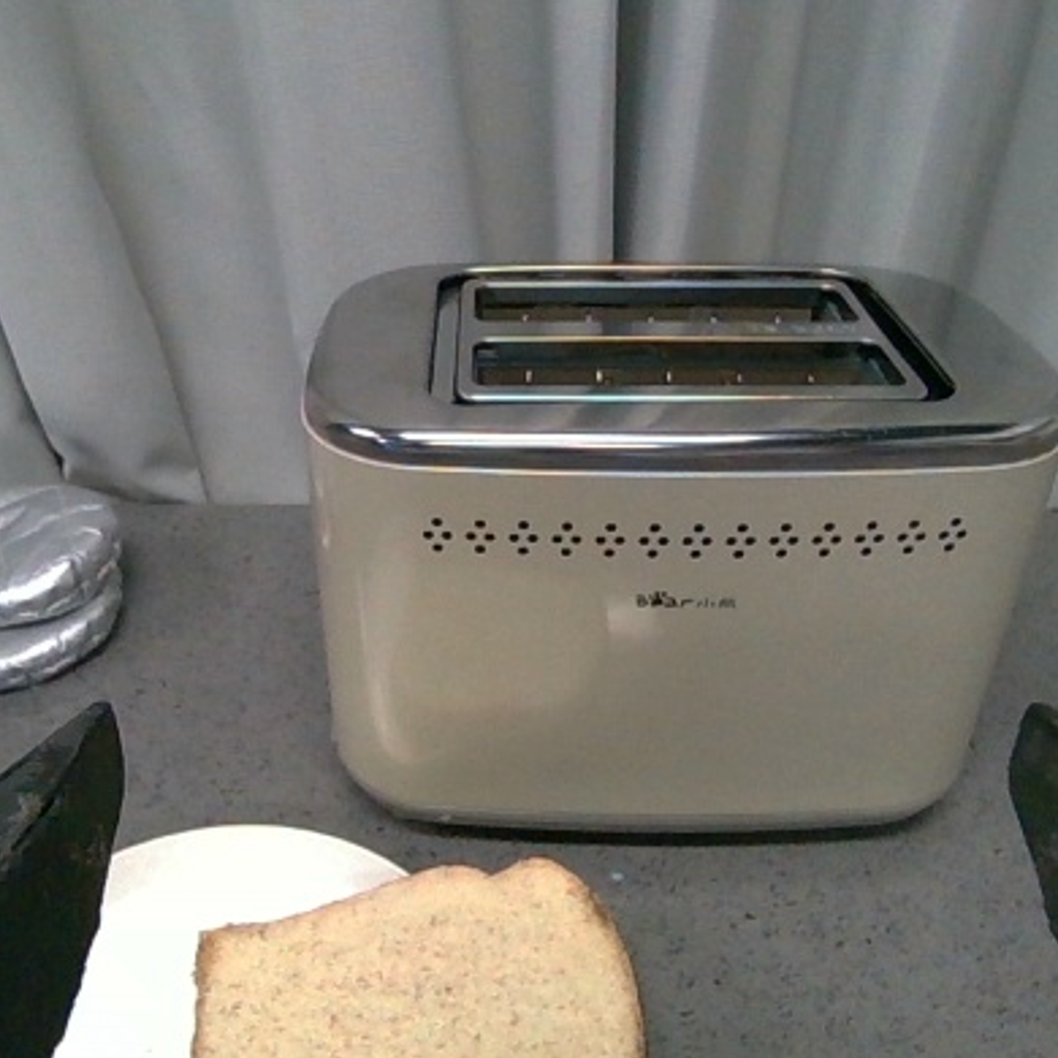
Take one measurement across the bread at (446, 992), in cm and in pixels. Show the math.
Real size ≈ 14.0 cm
Edges: (199, 992), (636, 992)
Size in the image = 636 - 199 = 437 px
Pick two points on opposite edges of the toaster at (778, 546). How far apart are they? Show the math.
Real size ≈ 23.1 cm
Edges: (316, 546), (1029, 546)
Size in the image = 1029 - 316 = 713 px
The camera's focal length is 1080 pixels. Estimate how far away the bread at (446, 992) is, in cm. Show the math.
Depth = focal length * real size / size in the image = 1080 * 14.0 / 437 = 34.6 cm
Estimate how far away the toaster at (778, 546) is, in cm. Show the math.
Depth = focal length * real size / size in the image = 1080 * 23.1 / 713 = 35.0 cm
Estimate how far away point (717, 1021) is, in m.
0.358
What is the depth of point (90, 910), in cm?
9.2
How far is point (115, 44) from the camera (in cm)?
49.9
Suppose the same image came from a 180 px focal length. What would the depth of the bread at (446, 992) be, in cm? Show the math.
Depth = focal length * real size / size in the image = 180 * 14.0 / 437 = 5.8 cm
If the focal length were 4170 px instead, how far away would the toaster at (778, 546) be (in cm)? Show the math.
Depth = focal length * real size / size in the image = 4170 * 23.1 / 713 = 135.1 cm
